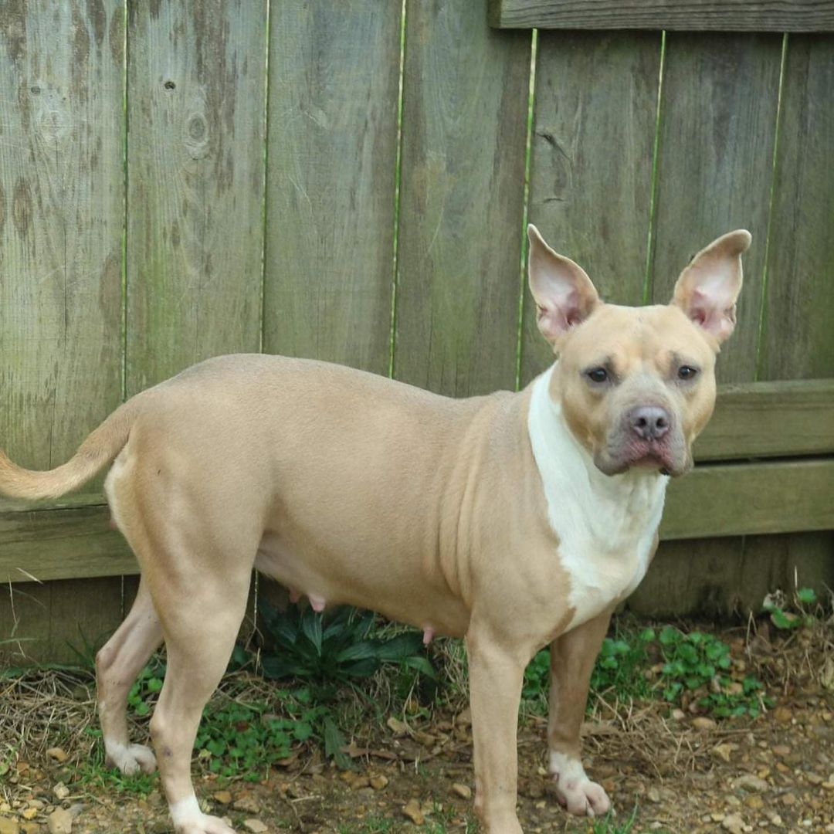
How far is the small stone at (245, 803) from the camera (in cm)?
408.6
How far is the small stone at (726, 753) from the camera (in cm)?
451.6
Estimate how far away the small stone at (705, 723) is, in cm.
467.2
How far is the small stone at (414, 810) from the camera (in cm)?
408.6
